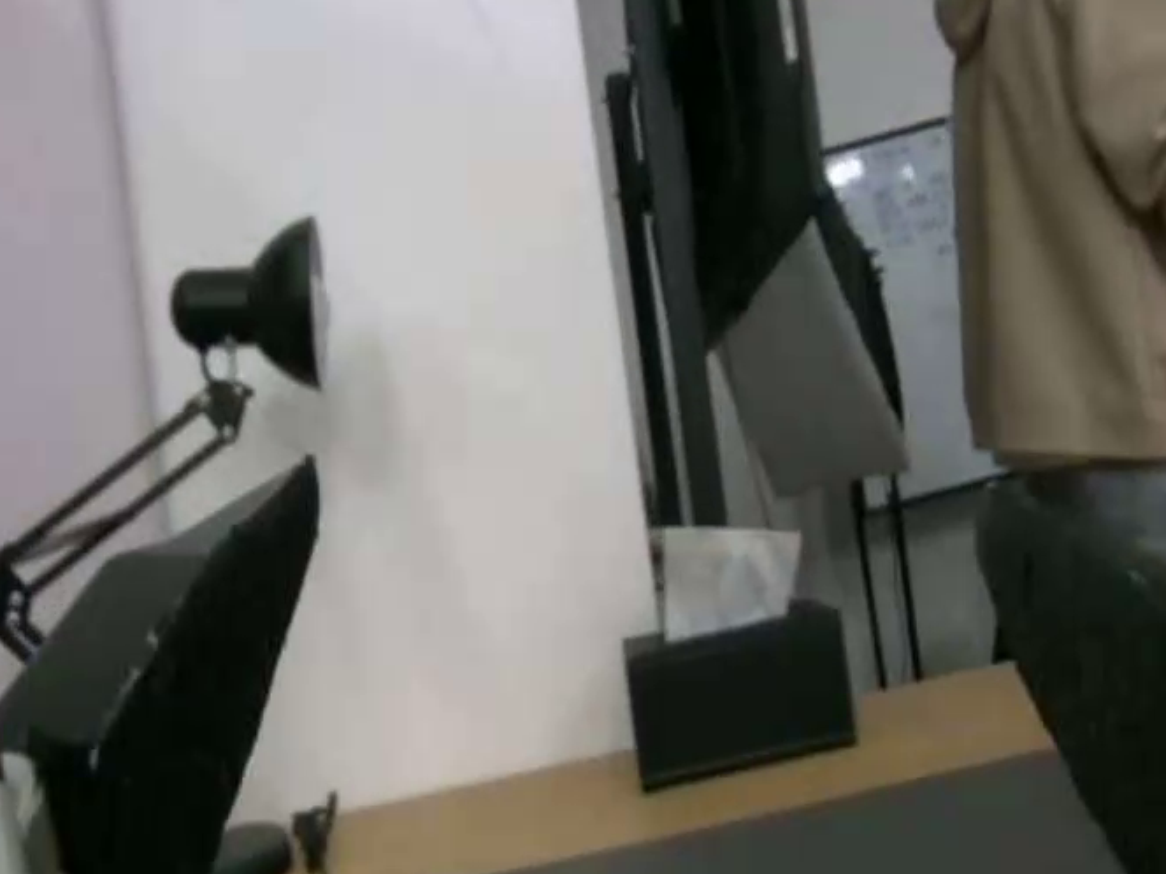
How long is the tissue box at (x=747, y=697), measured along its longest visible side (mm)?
about 192 mm
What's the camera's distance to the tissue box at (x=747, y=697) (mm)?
about 752 mm
